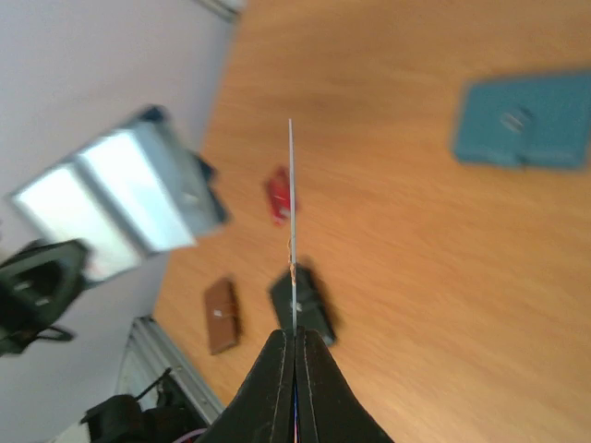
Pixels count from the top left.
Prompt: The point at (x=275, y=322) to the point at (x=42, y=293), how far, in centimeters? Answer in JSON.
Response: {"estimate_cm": 28.0}

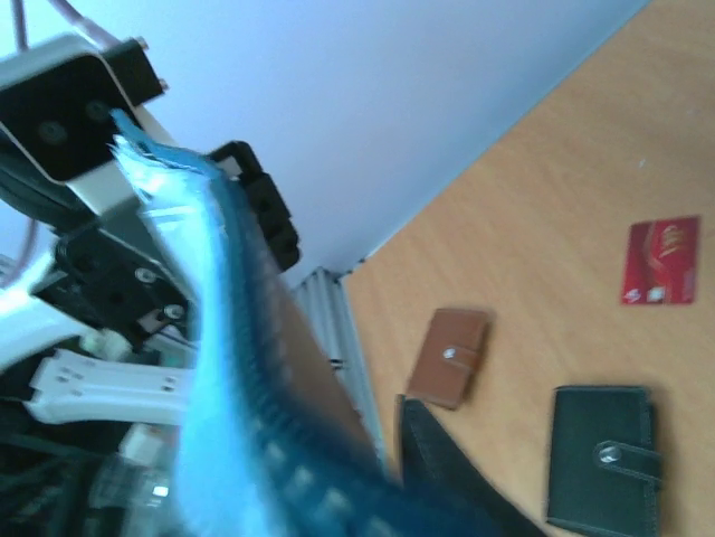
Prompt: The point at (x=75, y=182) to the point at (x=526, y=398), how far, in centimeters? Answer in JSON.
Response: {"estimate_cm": 38.3}

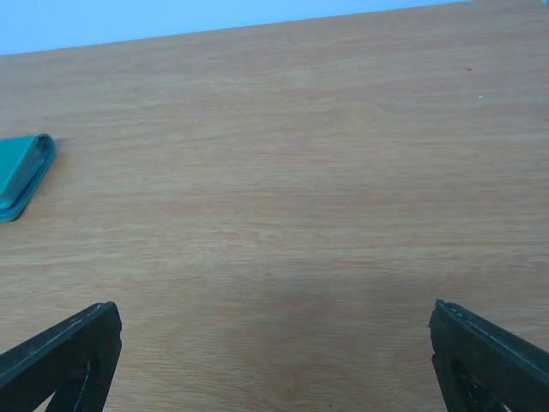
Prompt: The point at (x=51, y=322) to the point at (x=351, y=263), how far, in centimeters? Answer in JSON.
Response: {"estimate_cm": 16.0}

